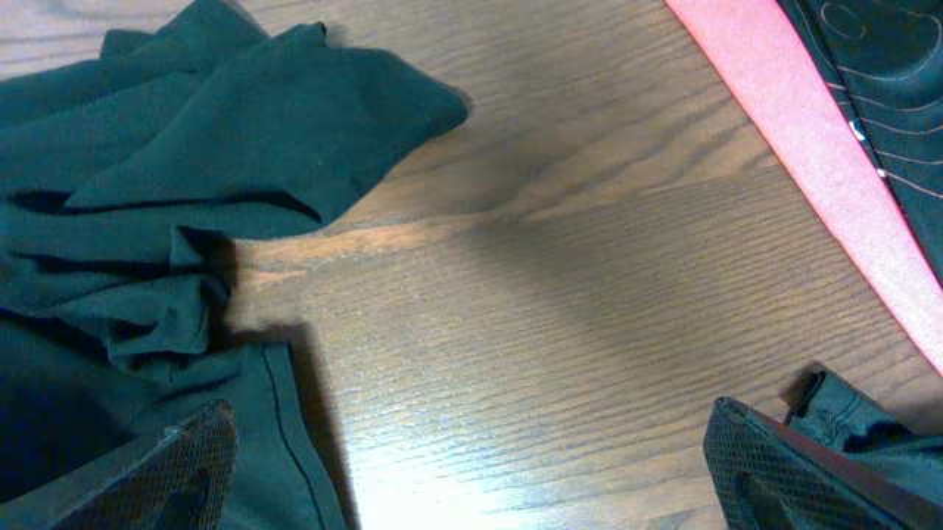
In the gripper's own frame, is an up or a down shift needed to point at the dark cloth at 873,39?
Up
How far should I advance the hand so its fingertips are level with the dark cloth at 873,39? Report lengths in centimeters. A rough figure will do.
Roughly 26 cm
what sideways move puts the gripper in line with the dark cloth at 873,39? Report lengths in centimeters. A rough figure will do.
Right: 25 cm
